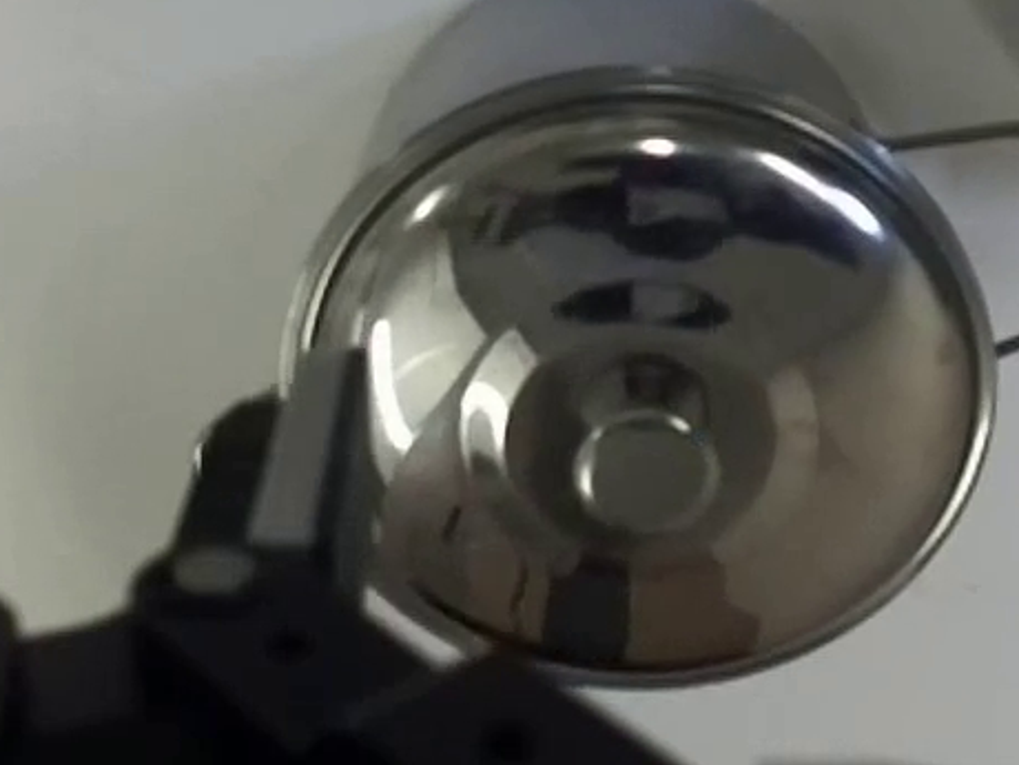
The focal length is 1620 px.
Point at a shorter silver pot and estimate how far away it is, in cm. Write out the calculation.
Position in the image: (643, 282)
Opposite edges: (344, 205), (973, 480)
Span in the image = sqrt((973 - 344)^2 + (480 - 205)^2) = 686 px
Physical span: about 9.3 cm
Distance from the camera = focal length * physical span / span in the image = 1620 * 9.3 / 686 = 22.0 cm
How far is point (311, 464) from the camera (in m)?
0.131
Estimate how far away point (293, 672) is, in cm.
10.5
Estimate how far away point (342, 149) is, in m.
0.285
